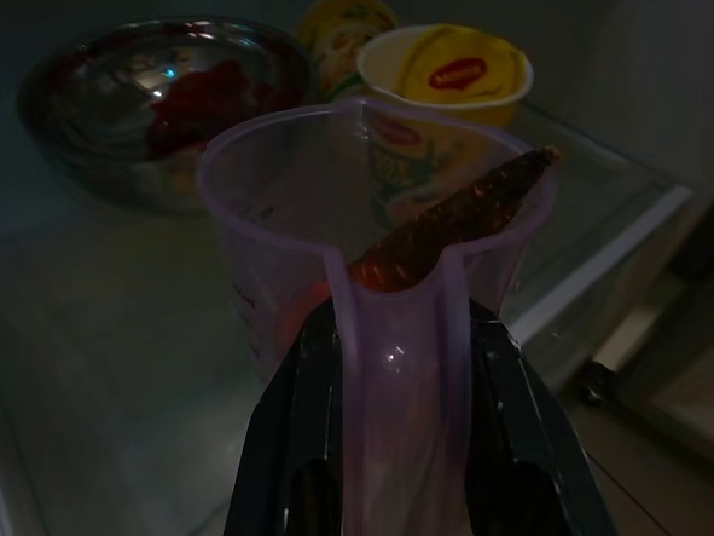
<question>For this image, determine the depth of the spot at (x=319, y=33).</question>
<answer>about 37.1 cm</answer>
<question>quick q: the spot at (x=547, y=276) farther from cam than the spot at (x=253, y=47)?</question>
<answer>no</answer>
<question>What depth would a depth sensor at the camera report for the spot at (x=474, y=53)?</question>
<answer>about 28.7 cm</answer>
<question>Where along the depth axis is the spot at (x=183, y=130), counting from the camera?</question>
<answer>about 33.8 cm</answer>
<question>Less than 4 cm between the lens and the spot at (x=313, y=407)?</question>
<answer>no</answer>
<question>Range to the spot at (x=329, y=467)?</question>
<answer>about 6.6 cm</answer>
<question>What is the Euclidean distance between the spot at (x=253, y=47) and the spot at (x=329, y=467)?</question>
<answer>about 36.3 cm</answer>
